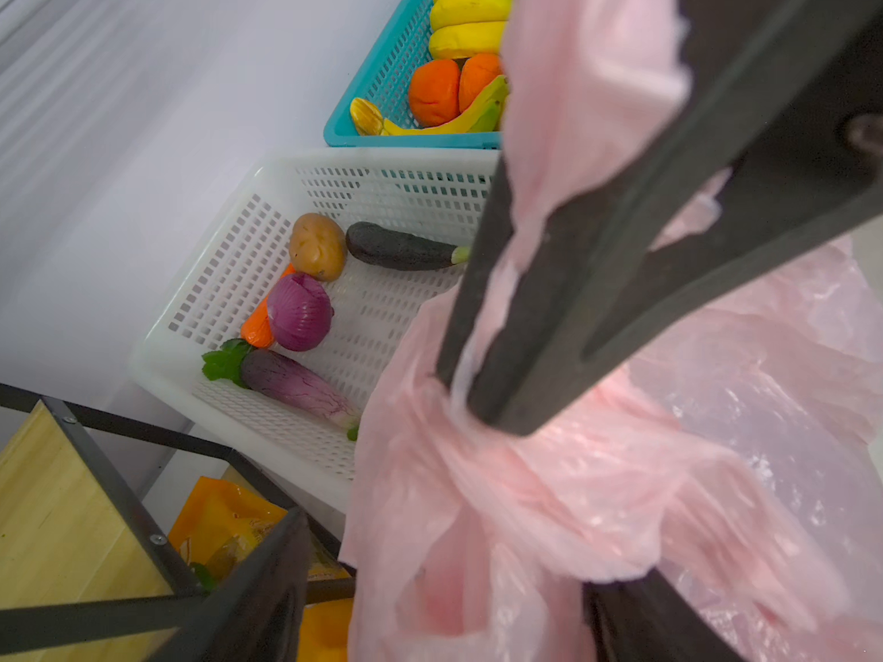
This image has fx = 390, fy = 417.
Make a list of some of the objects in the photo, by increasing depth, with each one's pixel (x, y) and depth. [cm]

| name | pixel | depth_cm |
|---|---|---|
| yellow snack bag | [220, 522] | 28.0 |
| white plastic basket | [439, 195] | 36.0 |
| purple onion | [301, 312] | 37.4 |
| brown potato | [317, 248] | 40.5 |
| orange carrot | [256, 330] | 41.4 |
| yellow banana | [459, 41] | 45.6 |
| orange fruit | [433, 89] | 45.9 |

